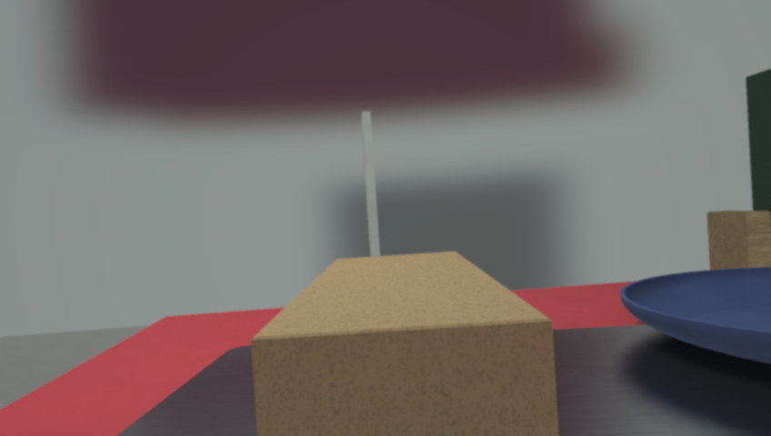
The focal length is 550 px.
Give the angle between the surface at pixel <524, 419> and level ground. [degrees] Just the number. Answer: 90
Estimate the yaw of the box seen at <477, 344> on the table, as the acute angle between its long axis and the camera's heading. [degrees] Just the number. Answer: 1
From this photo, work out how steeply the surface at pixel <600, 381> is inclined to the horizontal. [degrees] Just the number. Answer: 0
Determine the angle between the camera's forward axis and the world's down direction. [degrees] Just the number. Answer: 89
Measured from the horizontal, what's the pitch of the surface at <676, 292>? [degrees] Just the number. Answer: 35
